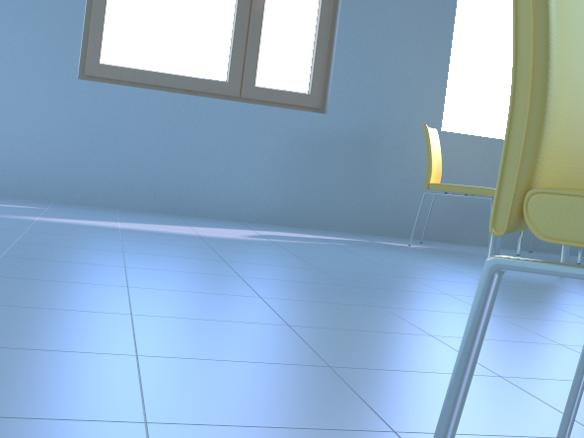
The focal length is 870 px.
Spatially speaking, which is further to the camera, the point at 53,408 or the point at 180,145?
the point at 180,145

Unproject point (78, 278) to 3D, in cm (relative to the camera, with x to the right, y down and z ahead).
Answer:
(-56, 16, 238)

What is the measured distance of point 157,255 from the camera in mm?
3090

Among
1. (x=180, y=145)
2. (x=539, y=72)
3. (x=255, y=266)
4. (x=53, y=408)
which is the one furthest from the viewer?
(x=180, y=145)

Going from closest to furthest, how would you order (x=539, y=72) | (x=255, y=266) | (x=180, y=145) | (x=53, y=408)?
(x=539, y=72)
(x=53, y=408)
(x=255, y=266)
(x=180, y=145)

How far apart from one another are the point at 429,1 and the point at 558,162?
195 inches

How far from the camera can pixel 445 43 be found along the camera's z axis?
549 cm

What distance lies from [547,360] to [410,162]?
3631 mm

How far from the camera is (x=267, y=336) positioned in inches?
73.6

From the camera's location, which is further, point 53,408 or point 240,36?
point 240,36

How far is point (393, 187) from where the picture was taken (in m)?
5.49

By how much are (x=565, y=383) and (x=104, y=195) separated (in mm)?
3820

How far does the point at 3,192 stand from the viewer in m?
5.04

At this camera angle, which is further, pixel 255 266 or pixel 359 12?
pixel 359 12

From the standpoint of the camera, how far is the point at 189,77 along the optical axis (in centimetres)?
524

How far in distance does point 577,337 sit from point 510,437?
43.5 inches

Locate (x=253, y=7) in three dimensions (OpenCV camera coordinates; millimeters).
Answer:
(-234, -1277, 5281)

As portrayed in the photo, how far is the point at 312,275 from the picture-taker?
3.03m

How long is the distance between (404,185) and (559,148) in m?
4.83

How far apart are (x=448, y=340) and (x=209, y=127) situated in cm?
339

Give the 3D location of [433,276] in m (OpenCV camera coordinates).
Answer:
(0.56, 0.23, 3.45)

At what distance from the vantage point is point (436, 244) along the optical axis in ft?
17.6

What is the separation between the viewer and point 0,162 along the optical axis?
5.02 metres
